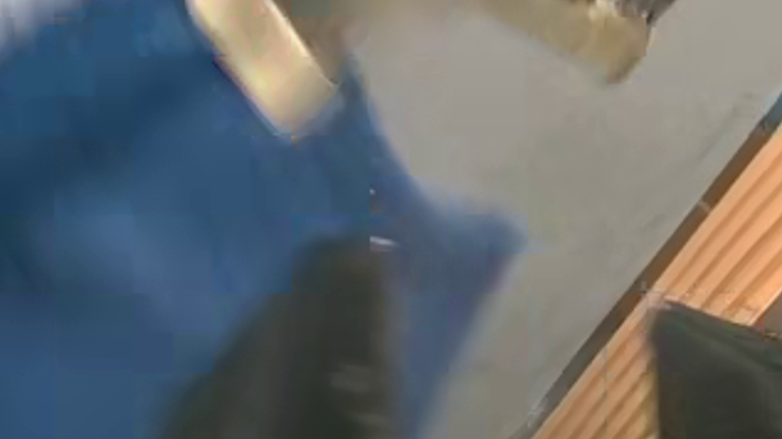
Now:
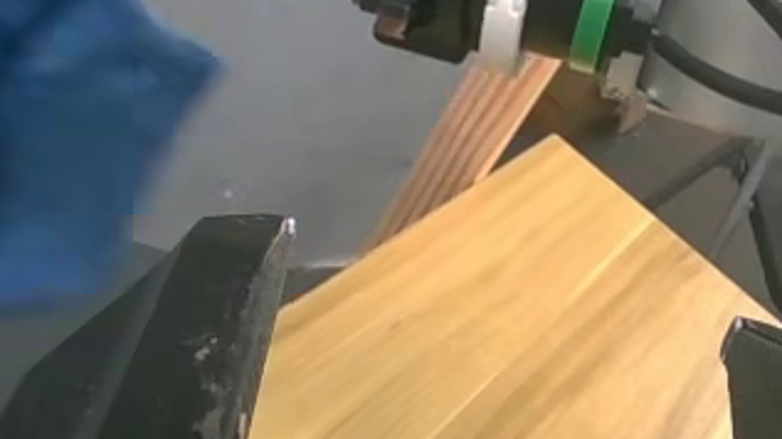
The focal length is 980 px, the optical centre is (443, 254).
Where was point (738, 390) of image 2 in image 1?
on the gripper
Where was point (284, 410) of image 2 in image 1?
out of view
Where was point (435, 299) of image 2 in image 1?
out of view
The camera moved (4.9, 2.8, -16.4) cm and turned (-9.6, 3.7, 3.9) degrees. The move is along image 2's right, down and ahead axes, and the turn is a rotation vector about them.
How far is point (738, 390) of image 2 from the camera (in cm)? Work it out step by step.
Match in image 1: it moves with the camera, so can't triangulate
Estimated depth ≈ 10.2 cm
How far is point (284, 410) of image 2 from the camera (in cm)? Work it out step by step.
Match in image 1: out of view, so can't triangulate
Estimated depth ≈ 49.7 cm
